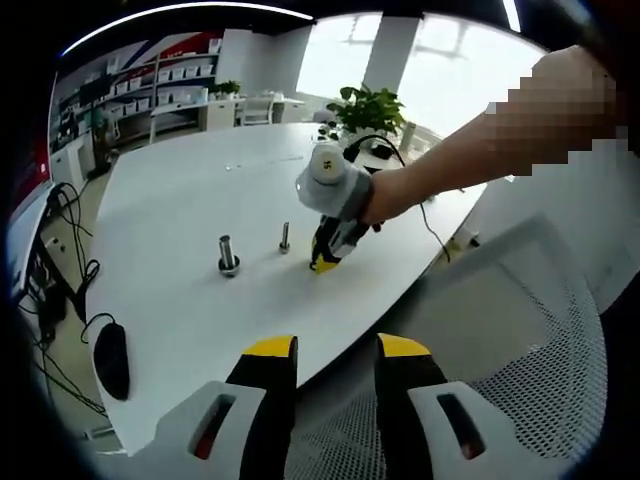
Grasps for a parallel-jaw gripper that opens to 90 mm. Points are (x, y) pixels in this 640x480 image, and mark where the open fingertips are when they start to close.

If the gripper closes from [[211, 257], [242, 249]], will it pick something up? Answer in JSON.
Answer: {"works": true}

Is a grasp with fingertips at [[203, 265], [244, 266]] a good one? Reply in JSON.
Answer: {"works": false, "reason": "misses"}

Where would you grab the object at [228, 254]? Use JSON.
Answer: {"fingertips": [[213, 257], [240, 252]]}

